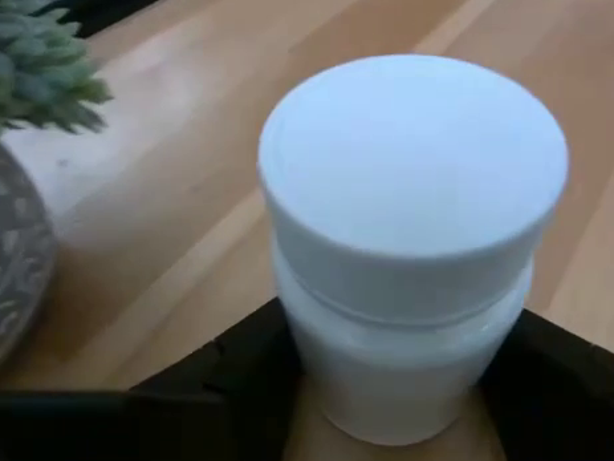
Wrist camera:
The range offset of the spot at x=564, y=122 beyond the round white cap at x=407, y=231 is 11 centimeters.
From the lens, the spot at x=171, y=416 is about 4 centimeters away.
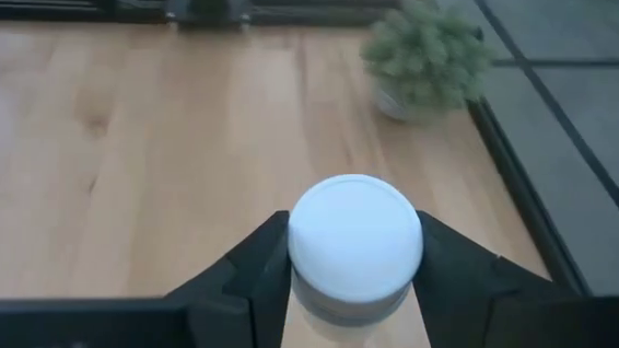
From the lens, the spot at x=618, y=11 is about 266 centimeters away.
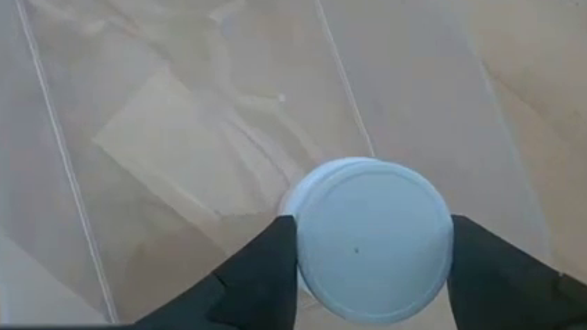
From the lens, the white pill bottle at x=373, y=257 is about 9 centimeters away.
